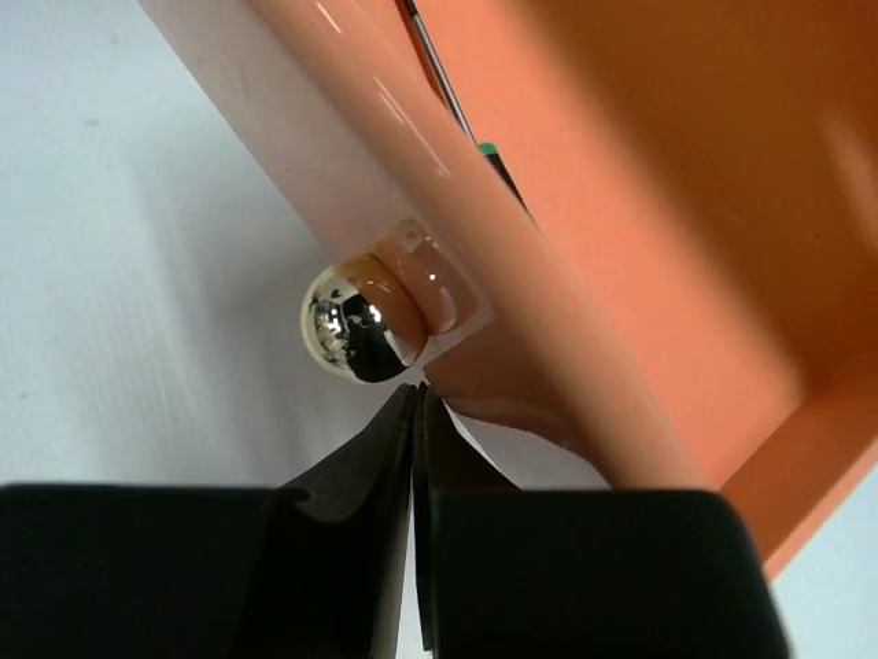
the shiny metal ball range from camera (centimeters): 11
